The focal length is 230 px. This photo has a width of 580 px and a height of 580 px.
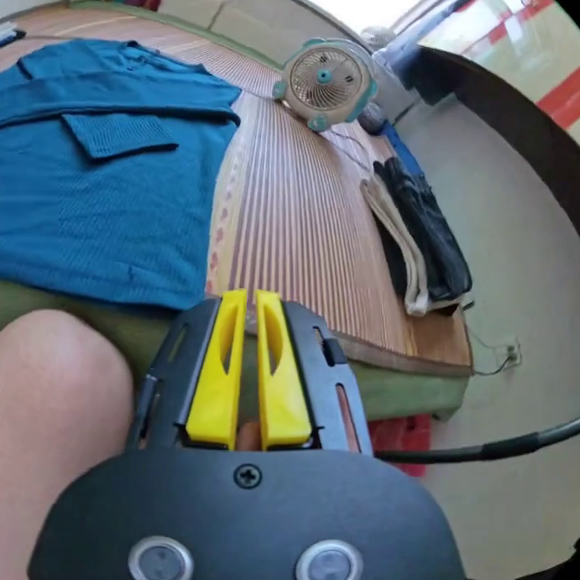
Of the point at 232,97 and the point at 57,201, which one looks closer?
the point at 57,201

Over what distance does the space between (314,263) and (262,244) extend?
5.80 inches

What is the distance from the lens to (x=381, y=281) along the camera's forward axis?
76.9 centimetres

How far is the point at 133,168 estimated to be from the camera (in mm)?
373

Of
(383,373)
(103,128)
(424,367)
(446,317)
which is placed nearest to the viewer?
(103,128)

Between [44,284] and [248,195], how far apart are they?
1.529 feet

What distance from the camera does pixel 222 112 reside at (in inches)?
22.91

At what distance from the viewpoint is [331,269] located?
0.61 meters

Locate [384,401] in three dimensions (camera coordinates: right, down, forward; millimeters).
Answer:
(304, 337, 659)

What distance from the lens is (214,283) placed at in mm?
393

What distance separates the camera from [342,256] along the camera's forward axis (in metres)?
0.67

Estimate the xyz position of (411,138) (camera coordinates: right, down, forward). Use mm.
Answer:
(1484, -1722, 2262)

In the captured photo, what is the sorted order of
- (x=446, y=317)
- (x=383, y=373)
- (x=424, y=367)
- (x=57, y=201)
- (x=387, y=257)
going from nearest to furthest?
(x=57, y=201)
(x=383, y=373)
(x=424, y=367)
(x=387, y=257)
(x=446, y=317)

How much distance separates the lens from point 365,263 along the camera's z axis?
0.74 m

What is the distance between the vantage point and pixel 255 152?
0.65m

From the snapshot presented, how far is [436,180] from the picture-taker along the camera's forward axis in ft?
6.56

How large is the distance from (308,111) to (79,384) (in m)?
1.41

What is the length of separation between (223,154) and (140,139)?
217 millimetres

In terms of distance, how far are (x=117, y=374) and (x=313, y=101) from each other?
140.9cm

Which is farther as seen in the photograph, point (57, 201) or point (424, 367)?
point (424, 367)

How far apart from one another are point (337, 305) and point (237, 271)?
26.0 centimetres

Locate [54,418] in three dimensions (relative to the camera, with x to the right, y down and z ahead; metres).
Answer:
(-0.218, 0.126, 0.127)

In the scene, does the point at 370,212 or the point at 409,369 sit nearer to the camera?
the point at 409,369
